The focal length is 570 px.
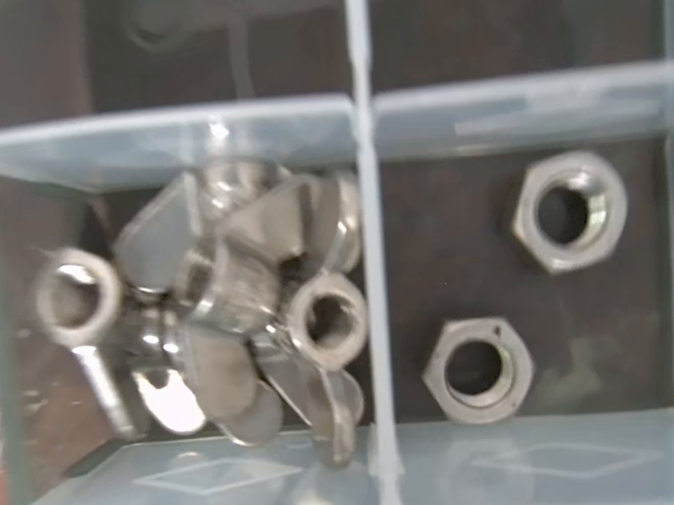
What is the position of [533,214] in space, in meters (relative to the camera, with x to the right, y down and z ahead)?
(0.044, -0.007, 0.136)

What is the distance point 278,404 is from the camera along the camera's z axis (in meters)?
0.14

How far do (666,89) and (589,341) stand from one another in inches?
2.57

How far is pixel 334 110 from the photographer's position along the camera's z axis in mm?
94

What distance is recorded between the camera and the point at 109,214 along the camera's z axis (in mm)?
148

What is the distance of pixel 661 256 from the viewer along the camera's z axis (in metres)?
0.15

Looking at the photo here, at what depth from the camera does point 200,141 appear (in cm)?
11.0

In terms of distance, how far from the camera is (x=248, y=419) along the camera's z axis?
0.13m

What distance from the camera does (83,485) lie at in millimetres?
116

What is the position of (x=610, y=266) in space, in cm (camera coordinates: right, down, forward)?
(6.7, 0.4, 14.7)

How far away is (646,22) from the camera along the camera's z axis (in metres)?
0.15

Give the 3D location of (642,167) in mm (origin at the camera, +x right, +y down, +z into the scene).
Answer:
(73, -18, 146)

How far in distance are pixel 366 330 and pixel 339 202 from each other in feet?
0.08

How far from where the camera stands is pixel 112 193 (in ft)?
0.49

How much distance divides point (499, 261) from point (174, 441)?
0.312ft

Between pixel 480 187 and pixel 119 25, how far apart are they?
98 mm

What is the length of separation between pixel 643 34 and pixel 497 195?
47 millimetres
